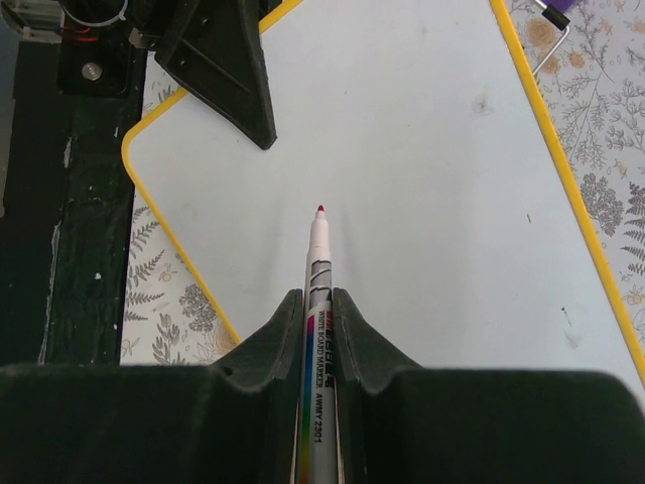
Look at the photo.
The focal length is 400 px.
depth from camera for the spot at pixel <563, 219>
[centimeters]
About 21.5 cm

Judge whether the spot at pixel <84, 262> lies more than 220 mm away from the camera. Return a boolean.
True

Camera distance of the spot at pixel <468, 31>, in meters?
About 0.201 m

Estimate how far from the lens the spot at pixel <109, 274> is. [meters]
About 0.386 m

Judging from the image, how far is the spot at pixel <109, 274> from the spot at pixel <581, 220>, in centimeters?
About 39.2 cm

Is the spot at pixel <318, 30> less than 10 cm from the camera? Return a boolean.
False

